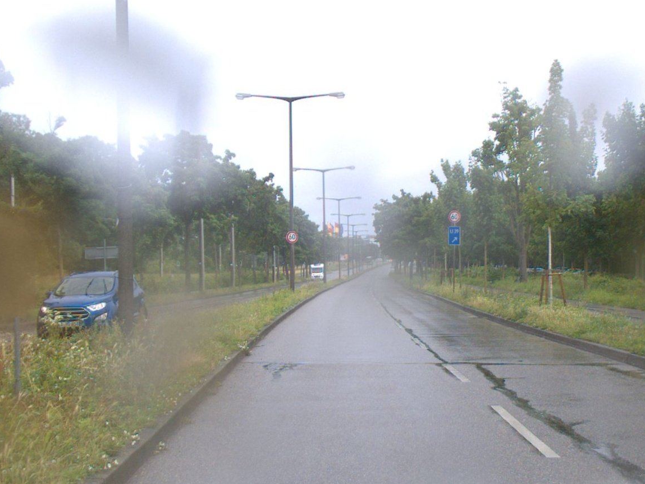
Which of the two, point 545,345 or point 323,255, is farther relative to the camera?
point 323,255

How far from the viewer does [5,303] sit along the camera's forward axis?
8.12 meters

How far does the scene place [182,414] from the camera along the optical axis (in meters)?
9.06

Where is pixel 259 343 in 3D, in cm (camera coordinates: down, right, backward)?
(199, -129, -1856)

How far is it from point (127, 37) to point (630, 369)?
9.29 meters

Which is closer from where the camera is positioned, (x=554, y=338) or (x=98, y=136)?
(x=98, y=136)

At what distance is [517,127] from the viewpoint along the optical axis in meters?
64.1

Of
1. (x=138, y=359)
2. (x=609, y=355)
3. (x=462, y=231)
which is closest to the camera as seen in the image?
(x=138, y=359)

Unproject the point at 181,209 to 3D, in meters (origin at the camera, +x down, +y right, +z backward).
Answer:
(-2.07, -9.58, -62.06)

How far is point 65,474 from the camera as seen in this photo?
5990 millimetres

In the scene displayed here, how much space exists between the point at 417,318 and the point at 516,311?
69.5 ft

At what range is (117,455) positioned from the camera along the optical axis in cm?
670

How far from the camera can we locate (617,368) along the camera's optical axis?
1445 centimetres

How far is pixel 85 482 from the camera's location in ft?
19.3

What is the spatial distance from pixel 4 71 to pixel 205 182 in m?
28.8

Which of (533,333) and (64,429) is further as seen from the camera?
(533,333)

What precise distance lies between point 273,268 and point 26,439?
40.3 meters

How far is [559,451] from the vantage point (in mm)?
7771

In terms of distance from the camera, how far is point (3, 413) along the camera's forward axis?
227 inches

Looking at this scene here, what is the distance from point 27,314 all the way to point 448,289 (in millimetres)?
44464

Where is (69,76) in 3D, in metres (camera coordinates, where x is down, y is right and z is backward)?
(-1.40, -2.23, -8.16)

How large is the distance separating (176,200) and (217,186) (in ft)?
12.3

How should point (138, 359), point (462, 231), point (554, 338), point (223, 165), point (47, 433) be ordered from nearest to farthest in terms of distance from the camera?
point (47, 433) < point (138, 359) < point (554, 338) < point (462, 231) < point (223, 165)
